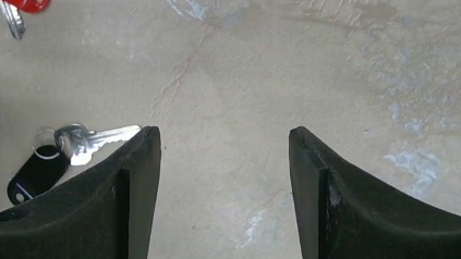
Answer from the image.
If the camera-carrying gripper advances 10 centimetres, do the fingertips stop short of the point even with the small silver key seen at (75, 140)?
nope

To line up with the small silver key, should the gripper head left or head right?
left

